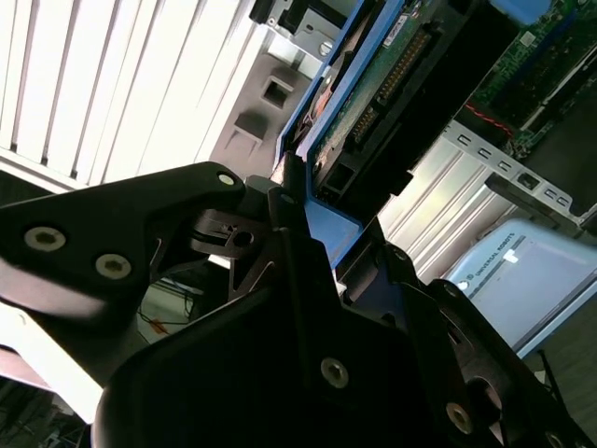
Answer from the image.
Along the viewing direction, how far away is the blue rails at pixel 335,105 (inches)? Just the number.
5.8
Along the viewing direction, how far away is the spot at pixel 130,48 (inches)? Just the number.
16.5
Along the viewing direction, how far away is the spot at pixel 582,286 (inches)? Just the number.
21.9
